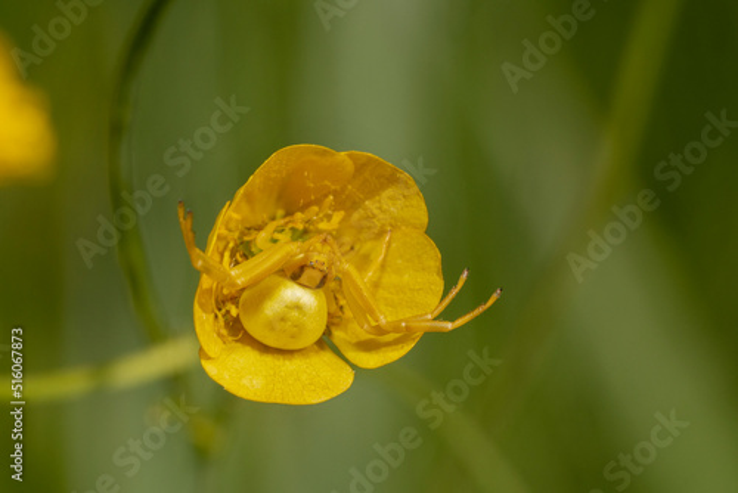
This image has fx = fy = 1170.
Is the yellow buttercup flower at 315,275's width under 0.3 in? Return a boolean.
false
